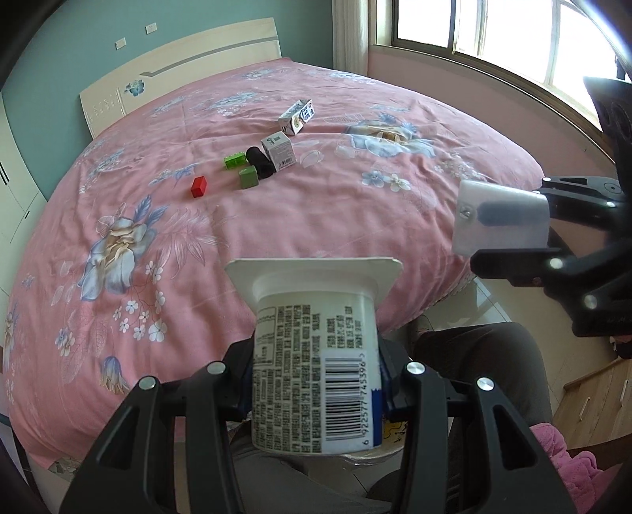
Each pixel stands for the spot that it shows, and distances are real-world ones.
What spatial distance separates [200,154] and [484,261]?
1.951ft

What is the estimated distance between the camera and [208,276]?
27.8 cm

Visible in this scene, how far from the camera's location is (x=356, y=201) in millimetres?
339

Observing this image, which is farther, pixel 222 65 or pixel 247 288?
pixel 222 65

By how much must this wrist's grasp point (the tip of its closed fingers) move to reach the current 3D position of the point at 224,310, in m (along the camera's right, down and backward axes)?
(-0.106, 0.019, -0.125)

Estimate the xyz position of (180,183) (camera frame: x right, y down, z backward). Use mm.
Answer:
(-281, -161, -417)

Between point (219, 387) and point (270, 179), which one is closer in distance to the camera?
point (219, 387)

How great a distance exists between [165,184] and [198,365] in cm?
39.1

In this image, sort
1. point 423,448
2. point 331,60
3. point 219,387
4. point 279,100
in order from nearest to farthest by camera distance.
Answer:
point 423,448, point 219,387, point 279,100, point 331,60

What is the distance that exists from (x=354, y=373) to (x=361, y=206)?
295mm

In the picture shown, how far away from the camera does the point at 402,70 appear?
1308mm

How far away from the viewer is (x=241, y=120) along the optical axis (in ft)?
1.942

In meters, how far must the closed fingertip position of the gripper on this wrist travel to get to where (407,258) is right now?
0.217

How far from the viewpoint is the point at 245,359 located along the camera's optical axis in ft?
0.266

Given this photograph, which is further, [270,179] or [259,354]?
[270,179]

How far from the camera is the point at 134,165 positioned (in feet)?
1.681

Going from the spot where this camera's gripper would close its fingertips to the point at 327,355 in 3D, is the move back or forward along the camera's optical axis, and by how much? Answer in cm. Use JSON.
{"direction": "back", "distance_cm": 6.4}

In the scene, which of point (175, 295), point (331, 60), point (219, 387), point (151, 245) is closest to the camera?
point (219, 387)

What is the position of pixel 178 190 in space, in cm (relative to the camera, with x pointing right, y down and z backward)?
(-27.8, -14.2, -40.6)

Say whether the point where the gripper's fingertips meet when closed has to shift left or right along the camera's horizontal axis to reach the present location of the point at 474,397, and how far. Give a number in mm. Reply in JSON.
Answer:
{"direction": "right", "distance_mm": 52}

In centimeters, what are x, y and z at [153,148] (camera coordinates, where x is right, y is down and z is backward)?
(-53.8, -36.9, -58.4)

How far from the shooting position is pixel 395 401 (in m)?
0.066

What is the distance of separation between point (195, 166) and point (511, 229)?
0.546 metres

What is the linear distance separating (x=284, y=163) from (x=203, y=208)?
0.547ft

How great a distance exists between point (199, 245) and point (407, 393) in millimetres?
317

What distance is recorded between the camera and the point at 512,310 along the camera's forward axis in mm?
788

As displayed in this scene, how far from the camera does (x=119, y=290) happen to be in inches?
10.81
